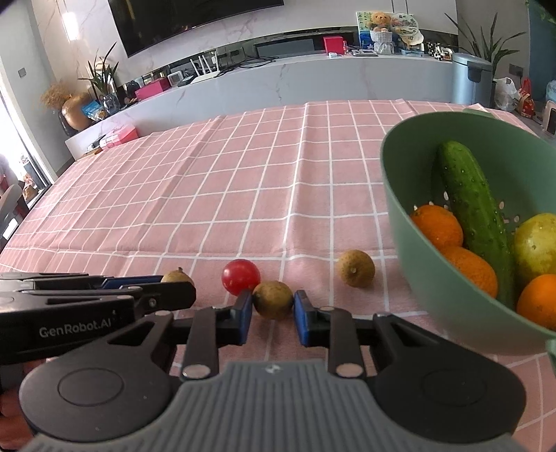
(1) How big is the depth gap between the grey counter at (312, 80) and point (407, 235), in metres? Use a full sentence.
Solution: The camera's distance to the grey counter at (312, 80) is greater than its distance to point (407, 235) by 1.212 metres.
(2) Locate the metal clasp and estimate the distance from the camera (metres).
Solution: I can't find the metal clasp in this picture.
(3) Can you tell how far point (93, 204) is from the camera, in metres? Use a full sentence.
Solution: The camera is separated from point (93, 204) by 0.345 metres.
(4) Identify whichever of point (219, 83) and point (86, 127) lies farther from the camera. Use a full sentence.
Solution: Seen from the camera, of point (219, 83) and point (86, 127) the further one is point (86, 127).
